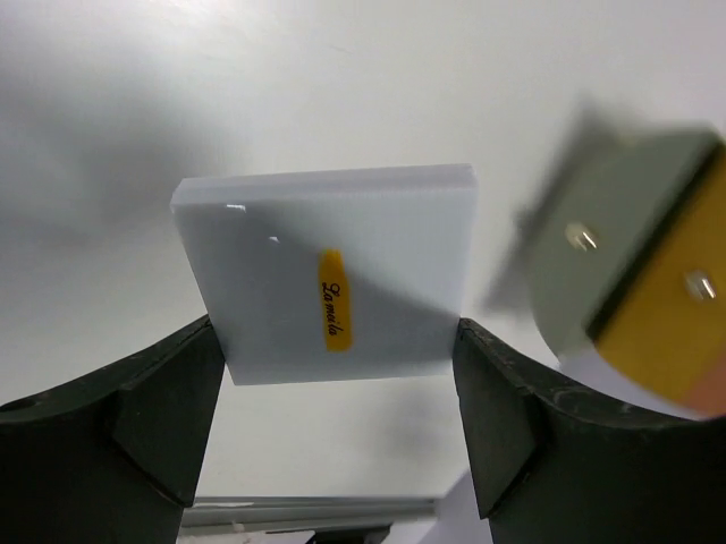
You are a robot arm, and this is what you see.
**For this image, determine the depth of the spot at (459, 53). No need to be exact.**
26 cm

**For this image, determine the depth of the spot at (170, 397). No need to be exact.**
10 cm

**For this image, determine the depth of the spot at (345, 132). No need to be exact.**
25 cm

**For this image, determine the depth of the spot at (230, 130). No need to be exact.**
21 cm

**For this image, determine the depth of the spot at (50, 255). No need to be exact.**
20 cm

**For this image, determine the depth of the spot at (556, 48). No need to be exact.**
31 cm

